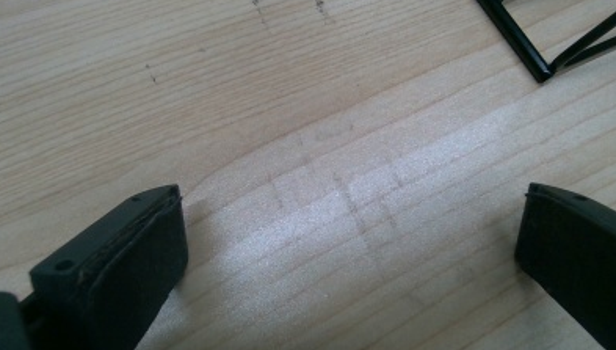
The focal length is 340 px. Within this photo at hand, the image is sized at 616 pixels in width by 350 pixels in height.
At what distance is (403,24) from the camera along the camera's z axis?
0.394ft

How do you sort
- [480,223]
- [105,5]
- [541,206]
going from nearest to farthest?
[541,206]
[480,223]
[105,5]

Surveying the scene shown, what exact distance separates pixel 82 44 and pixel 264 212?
91 mm

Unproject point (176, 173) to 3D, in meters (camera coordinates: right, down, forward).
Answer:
(-0.041, 0.000, 0.107)

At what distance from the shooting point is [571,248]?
6.8 cm

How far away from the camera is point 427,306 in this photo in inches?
3.62

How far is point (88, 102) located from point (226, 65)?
0.048 m

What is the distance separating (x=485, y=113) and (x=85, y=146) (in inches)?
5.10

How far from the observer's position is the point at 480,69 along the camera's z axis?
0.373 ft

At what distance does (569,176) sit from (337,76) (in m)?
0.079

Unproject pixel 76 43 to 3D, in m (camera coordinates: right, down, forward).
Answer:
(-0.083, -0.047, 0.123)

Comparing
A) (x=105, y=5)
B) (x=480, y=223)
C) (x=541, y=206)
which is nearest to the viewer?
(x=541, y=206)

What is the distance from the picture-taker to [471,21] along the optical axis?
0.120 meters

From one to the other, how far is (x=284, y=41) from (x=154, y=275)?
0.086 m

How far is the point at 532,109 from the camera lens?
0.108m

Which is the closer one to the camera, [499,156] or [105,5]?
[499,156]

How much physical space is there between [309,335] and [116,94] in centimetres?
9.9

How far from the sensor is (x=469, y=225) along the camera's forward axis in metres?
0.098

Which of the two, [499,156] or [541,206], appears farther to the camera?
[499,156]

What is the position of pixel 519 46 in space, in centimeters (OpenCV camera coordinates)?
(7.2, -4.4, 11.3)

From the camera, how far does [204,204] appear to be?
103 mm

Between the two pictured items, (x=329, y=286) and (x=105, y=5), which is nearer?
(x=329, y=286)

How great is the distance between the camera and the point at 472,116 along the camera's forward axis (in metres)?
0.109
